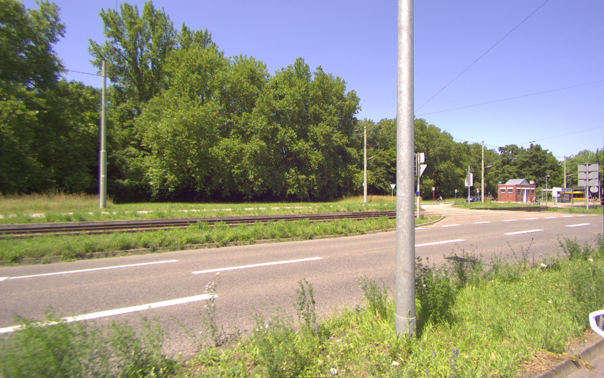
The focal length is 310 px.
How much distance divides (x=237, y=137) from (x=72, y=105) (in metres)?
17.4

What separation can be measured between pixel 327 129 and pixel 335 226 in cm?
3433

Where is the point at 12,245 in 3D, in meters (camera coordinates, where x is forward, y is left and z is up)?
(7.55, 7.10, -1.27)

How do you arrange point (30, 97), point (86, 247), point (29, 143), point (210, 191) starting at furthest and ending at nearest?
1. point (210, 191)
2. point (29, 143)
3. point (30, 97)
4. point (86, 247)

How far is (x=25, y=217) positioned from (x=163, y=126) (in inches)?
841

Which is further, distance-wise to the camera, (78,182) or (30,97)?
(78,182)

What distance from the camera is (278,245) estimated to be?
9.25 meters

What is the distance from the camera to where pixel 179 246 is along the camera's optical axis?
9.22 meters

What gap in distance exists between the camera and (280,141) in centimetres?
4494

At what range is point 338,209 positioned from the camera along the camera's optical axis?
23653 mm

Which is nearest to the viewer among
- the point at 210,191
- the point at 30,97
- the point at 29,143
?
the point at 30,97

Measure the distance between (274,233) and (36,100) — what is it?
30364 millimetres

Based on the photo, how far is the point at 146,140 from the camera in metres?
36.1

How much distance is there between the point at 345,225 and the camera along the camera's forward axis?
1290 cm

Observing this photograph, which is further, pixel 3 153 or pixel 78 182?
pixel 78 182

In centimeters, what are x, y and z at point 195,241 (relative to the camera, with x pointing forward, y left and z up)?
(960, 337, -149)

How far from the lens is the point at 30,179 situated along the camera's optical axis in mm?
28054

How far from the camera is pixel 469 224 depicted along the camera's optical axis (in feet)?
50.0

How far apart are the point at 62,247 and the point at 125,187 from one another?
36960 millimetres

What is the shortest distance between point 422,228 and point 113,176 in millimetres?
42034

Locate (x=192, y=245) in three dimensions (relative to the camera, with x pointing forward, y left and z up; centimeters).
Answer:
(943, 339, -159)

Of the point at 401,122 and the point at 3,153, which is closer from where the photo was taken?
the point at 401,122

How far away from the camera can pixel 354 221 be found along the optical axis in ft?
44.9
